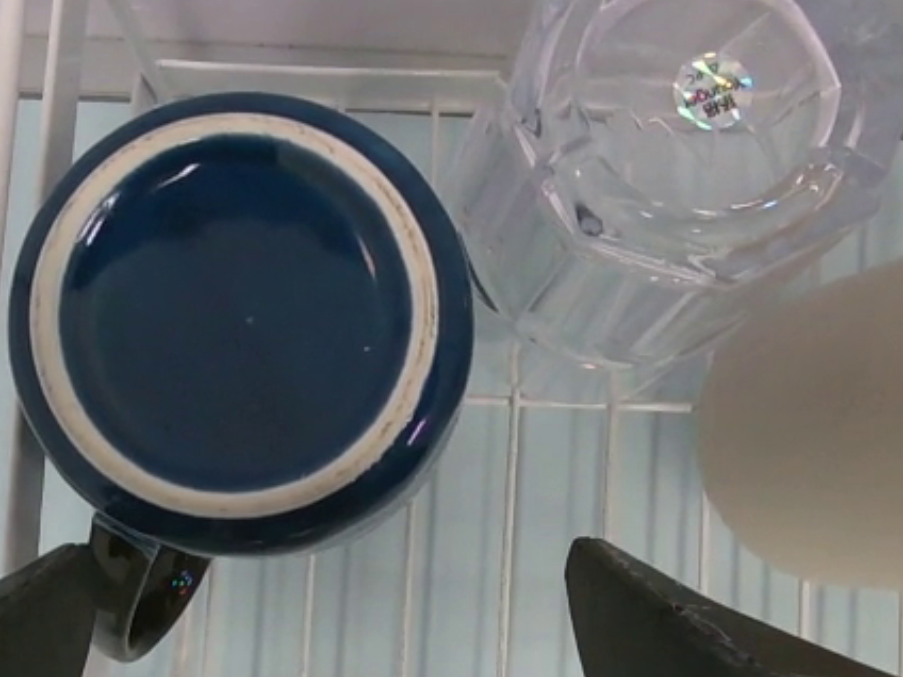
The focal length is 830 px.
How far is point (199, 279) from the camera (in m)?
0.143
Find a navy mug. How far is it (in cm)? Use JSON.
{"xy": [241, 299], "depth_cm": 14.3}
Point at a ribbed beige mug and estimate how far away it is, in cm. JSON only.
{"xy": [852, 416], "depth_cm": 15.7}
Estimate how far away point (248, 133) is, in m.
0.142
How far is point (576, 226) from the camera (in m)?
0.141
